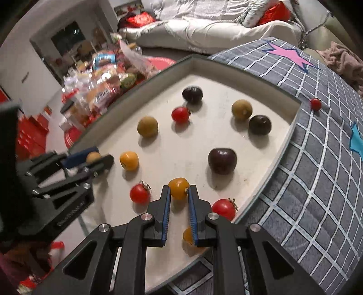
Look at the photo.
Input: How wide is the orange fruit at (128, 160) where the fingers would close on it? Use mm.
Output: 22
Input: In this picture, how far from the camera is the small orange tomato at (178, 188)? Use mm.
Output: 118
